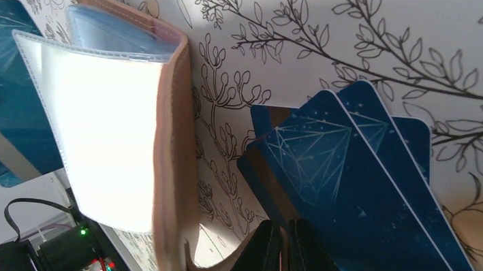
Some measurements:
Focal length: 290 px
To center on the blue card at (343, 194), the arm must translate right.
